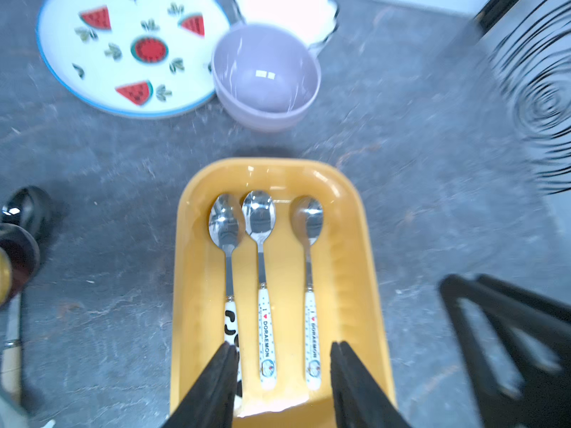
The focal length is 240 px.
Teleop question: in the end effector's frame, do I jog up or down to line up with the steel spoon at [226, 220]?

down

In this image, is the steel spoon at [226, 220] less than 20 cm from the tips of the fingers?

yes

